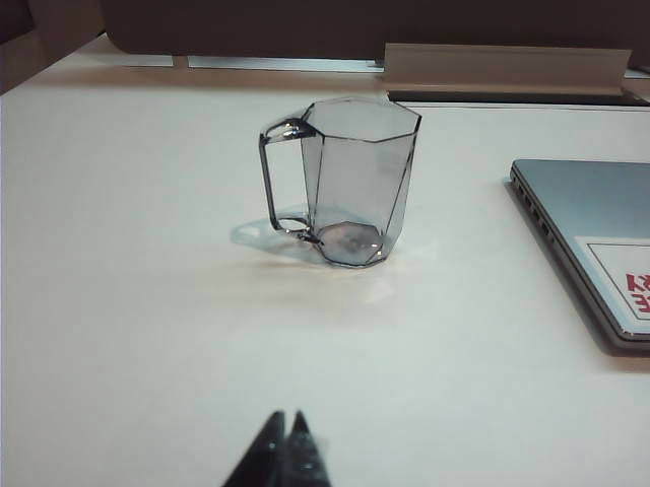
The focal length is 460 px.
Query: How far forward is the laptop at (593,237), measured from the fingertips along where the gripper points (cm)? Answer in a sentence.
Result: Along the tool axis, the laptop at (593,237) sits beyond the tool tip by 23.8 cm.
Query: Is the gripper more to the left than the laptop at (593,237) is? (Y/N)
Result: Y
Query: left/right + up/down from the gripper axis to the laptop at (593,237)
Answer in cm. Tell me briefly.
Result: Move 19.8 cm to the right and 8.2 cm down.
